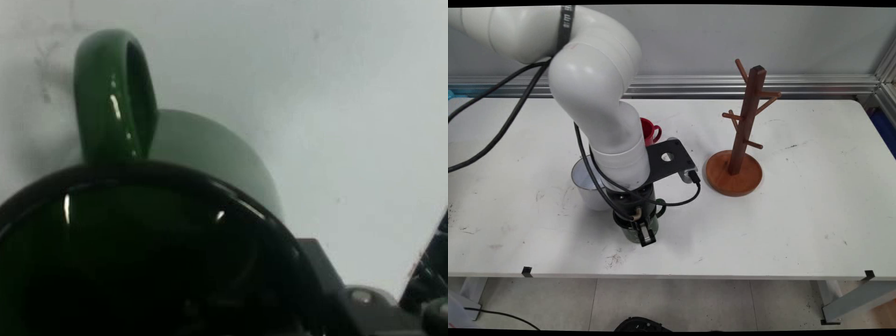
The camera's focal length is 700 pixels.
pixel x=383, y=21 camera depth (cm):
25.7
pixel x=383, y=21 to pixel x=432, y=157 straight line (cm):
5.4
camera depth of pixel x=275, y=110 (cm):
26.2
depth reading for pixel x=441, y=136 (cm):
26.9
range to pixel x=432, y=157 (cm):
27.0
